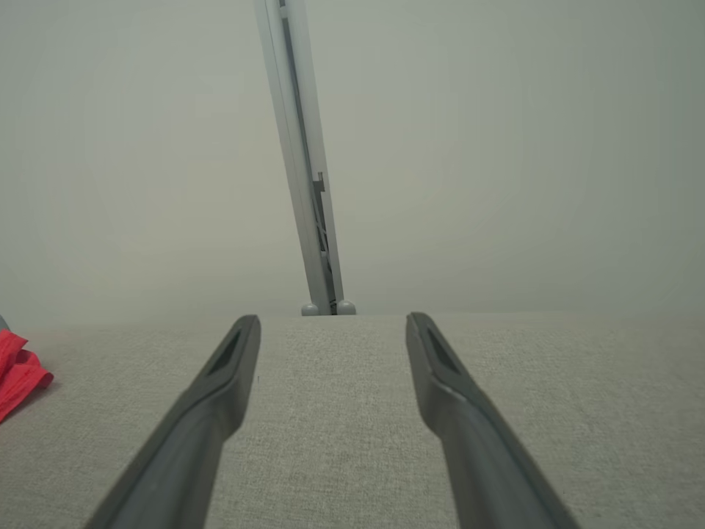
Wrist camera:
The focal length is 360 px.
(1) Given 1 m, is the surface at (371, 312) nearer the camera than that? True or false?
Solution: True.
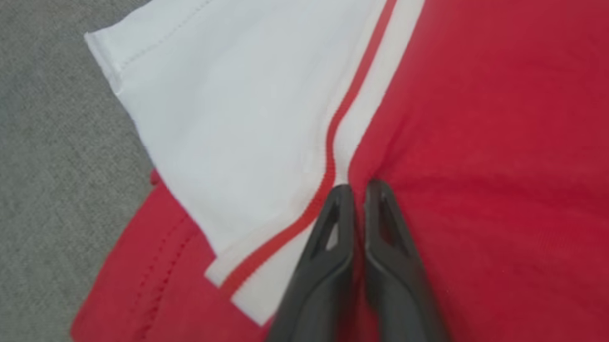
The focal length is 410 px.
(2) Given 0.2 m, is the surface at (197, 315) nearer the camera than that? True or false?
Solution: True.
